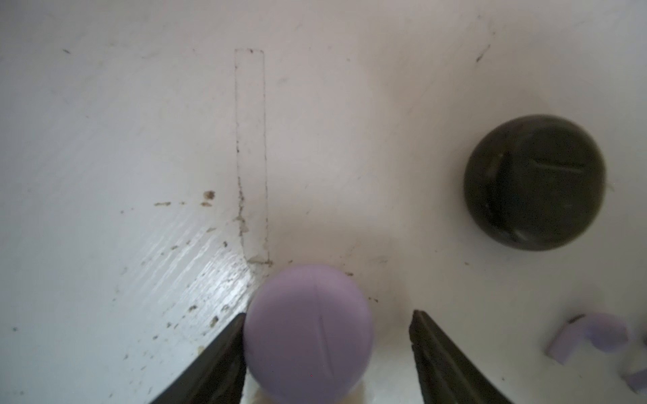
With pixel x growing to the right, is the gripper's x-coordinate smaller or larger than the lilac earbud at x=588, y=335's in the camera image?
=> smaller
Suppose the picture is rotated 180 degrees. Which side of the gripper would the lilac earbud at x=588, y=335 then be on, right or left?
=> left
